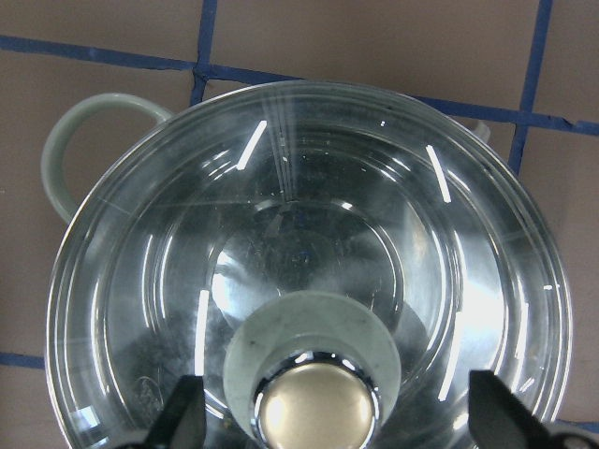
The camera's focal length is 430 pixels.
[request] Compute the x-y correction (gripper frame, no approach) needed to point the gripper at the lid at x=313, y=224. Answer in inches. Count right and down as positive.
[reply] (-0.2, -1.9)
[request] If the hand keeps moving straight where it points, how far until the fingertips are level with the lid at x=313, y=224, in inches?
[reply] 3.8
